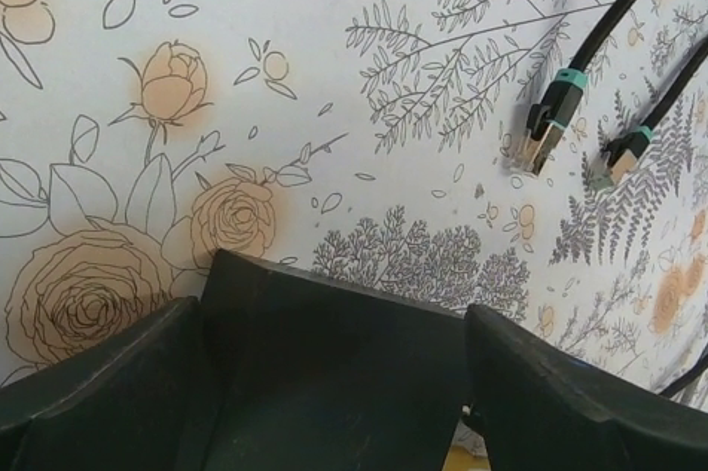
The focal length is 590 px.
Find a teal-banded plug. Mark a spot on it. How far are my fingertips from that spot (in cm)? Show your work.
Where the fingertips would meet: pixel (331, 315), depth ≈ 14.9 cm
Teal-banded plug: pixel (548, 121), depth ≈ 22.0 cm
Ahead = object depth - fingertip depth = 22.0 - 14.9 = 7.1 cm
Right of the fingertips ≈ 8.1 cm
Down from the fingertips ≈ -6.5 cm
Straight-line distance = √(ahead² + right² + down²) = √(7.1² + 8.1² + (-6.5)²) = 12.6 cm
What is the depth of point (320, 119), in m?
0.168
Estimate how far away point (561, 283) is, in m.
0.282
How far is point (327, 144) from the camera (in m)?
0.172
